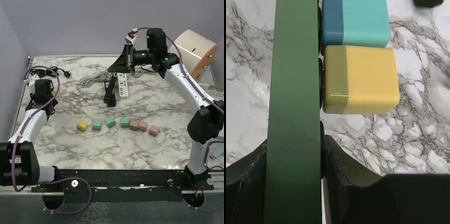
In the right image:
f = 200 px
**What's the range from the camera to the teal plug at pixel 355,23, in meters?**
Somewhere near 0.129 meters.

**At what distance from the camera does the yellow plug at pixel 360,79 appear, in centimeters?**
Around 12.2 centimeters.

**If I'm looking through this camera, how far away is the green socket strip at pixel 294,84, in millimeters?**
About 111 millimeters.

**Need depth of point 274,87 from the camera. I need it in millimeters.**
That's 109 millimeters.

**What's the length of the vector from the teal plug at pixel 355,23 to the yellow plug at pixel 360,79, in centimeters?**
It's about 3.7 centimeters.

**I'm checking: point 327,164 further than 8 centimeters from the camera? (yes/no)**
Yes

